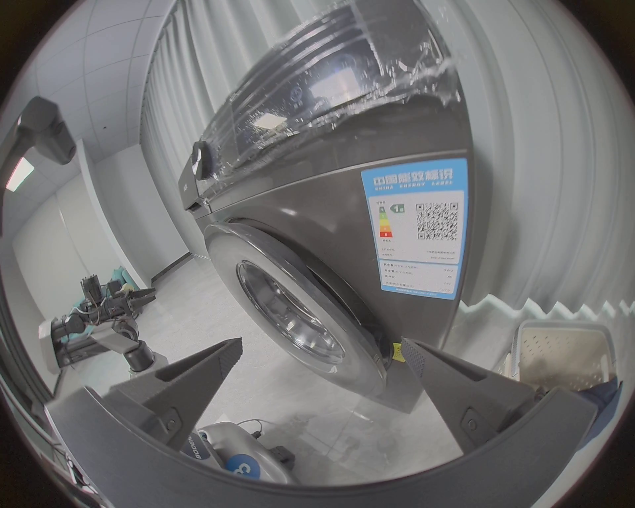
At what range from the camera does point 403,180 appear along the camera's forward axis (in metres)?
0.094

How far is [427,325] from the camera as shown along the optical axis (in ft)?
0.480

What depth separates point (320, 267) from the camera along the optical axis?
0.183 meters

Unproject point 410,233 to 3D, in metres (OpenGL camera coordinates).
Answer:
(0.065, 0.014, -0.110)

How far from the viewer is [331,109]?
3.30 inches

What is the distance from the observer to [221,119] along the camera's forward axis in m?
0.152

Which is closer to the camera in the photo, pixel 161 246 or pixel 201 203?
pixel 201 203

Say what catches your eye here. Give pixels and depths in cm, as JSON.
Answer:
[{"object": "washing machine", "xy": [317, 219], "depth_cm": 15.3}, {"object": "floor", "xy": [311, 410], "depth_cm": 50.9}]

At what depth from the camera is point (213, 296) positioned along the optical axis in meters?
1.486

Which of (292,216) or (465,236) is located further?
(292,216)

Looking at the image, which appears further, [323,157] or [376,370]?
[376,370]

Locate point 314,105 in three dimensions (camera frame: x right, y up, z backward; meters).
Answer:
(-0.002, 0.094, -0.087)

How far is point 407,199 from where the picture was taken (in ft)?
0.326

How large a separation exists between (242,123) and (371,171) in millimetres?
132

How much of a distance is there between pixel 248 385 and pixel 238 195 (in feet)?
2.825

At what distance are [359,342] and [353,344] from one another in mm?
14

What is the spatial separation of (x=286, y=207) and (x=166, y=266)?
12.089ft

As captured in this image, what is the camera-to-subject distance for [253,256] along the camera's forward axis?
0.647 feet
